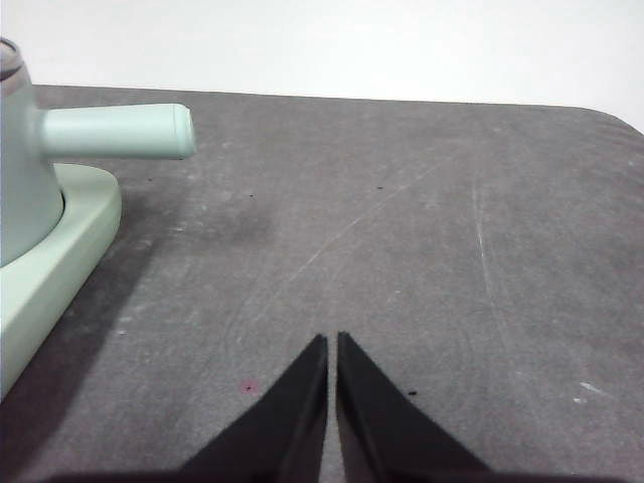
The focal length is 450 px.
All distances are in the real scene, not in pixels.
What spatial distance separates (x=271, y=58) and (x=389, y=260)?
0.433 m

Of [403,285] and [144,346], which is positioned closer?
[144,346]

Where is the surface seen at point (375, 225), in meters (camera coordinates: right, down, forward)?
(0.040, -0.012, 0.392)

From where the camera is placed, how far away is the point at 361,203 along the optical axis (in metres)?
0.423

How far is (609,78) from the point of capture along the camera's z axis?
0.678 meters

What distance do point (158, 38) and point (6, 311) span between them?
1.774 ft

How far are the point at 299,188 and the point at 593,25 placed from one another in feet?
1.678

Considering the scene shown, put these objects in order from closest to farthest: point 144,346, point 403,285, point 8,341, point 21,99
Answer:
point 8,341
point 21,99
point 144,346
point 403,285

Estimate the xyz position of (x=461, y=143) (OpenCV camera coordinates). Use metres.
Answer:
(0.162, -0.119, 0.559)

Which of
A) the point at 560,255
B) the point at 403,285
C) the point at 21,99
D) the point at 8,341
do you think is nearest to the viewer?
the point at 8,341

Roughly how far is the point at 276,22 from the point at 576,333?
1.794 ft

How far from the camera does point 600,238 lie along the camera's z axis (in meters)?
0.391

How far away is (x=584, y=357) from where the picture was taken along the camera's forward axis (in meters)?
0.278

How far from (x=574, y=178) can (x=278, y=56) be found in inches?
16.70

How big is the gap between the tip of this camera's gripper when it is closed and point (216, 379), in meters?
0.150

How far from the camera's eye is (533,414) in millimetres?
243

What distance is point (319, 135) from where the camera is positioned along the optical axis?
1.832 feet

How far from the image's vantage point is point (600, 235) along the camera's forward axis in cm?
39.5

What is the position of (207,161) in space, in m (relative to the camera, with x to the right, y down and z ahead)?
(-0.129, -0.083, 0.479)

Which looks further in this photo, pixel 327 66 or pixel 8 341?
pixel 327 66

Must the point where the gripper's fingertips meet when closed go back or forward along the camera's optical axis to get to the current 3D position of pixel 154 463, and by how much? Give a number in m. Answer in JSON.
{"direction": "forward", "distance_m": 0.087}

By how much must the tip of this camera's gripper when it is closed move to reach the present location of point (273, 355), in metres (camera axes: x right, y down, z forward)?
(-0.034, 0.038, 0.144)

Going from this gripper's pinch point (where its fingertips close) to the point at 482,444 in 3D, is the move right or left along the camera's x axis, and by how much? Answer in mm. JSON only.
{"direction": "right", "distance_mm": 75}

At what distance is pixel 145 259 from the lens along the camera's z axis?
33.6cm

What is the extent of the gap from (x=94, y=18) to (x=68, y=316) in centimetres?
51.5

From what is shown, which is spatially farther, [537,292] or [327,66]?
[327,66]

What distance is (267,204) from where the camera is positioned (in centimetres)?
41.3
